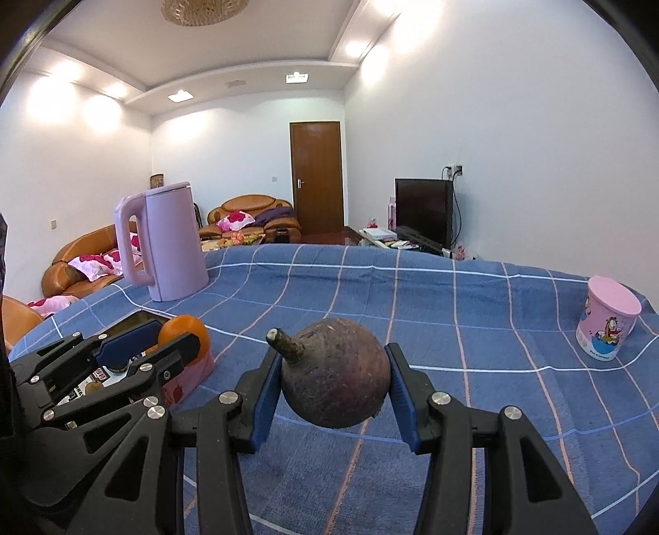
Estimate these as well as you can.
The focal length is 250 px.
The actual distance between the dark purple round fruit at (336, 372) and point (308, 315) is close to 26.3 centimetres.
In the comparison between point (222, 278) and the dark purple round fruit at (336, 372), the closer to the camera is the dark purple round fruit at (336, 372).
From the camera, point (319, 177) is more distant than point (473, 421) by 401.7 centimetres.
The camera is separated from point (308, 315) by 34.5 centimetres.
The range from the camera to point (346, 403) is 8.2 centimetres.
Judging by eye, point (440, 85) is 128.1 centimetres from the camera.
The segment joining point (319, 177) and point (473, 421) has a length of 443.4 centimetres.
The camera is separated from point (450, 128) by 134.9 centimetres.
